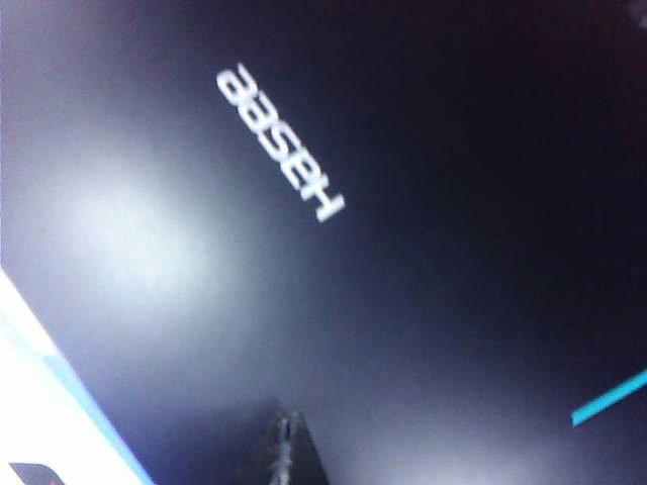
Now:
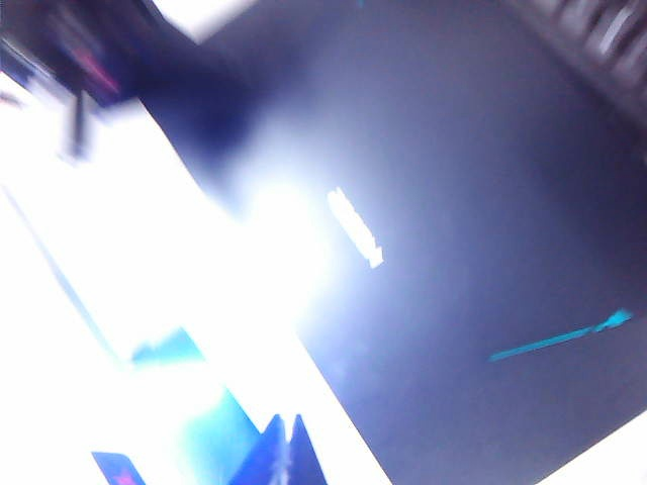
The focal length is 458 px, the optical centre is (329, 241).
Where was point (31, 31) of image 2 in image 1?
out of view
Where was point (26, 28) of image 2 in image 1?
out of view
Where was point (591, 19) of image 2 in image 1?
out of view
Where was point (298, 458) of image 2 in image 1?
on the gripper
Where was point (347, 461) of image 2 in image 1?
out of view
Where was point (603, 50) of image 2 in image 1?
out of view
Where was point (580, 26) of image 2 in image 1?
out of view
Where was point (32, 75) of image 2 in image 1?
out of view
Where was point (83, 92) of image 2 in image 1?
out of view
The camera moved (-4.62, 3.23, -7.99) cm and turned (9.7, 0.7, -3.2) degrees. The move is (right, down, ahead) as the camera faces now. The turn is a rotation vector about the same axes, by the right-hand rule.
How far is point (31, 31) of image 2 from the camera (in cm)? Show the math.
In image 1: out of view, so can't triangulate
Depth: about 21.1 cm
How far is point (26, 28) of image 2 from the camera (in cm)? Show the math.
In image 1: out of view, so can't triangulate
Depth: about 21.0 cm
